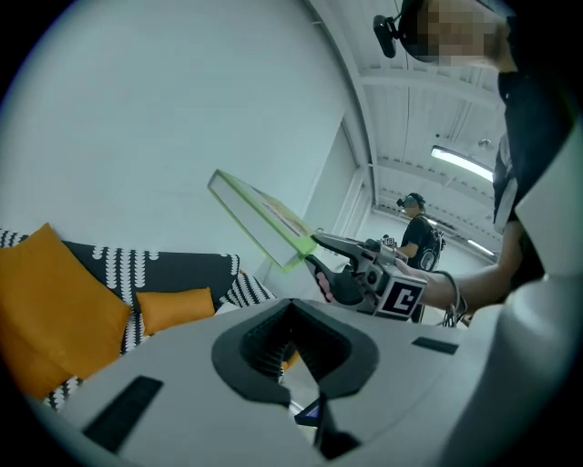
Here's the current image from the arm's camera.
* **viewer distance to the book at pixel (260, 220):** 0.156m
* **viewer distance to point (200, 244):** 0.643m
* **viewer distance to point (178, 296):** 0.497m
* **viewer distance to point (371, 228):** 3.639m
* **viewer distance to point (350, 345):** 0.051m
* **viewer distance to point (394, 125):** 1.527m
